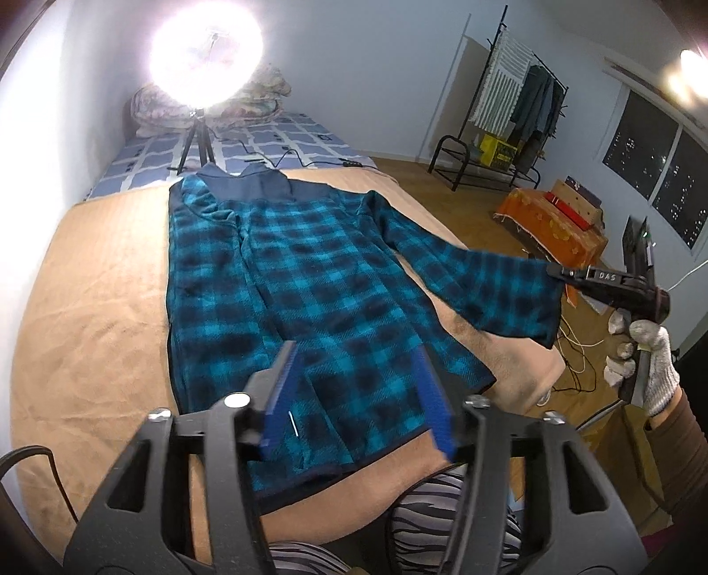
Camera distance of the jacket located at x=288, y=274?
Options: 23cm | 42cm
42cm

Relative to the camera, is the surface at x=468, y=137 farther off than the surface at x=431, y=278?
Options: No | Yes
Yes

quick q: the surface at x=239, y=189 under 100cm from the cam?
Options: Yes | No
Yes

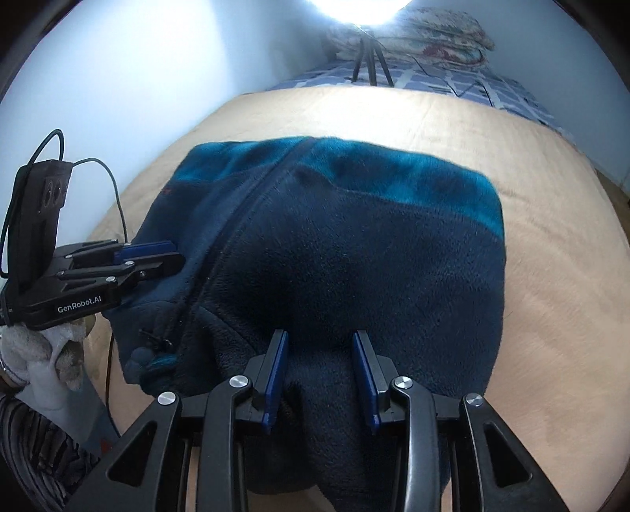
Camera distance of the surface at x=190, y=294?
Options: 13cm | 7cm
13cm

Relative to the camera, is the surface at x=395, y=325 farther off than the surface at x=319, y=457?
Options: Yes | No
Yes

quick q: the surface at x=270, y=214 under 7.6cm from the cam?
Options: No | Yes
No

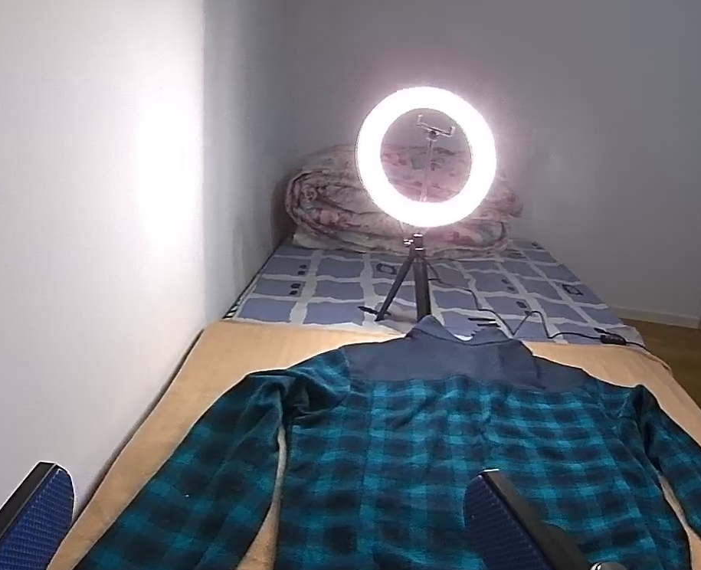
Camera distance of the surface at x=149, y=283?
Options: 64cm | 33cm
64cm

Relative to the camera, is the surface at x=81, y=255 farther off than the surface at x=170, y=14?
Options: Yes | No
No

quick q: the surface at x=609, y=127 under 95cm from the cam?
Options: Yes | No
No

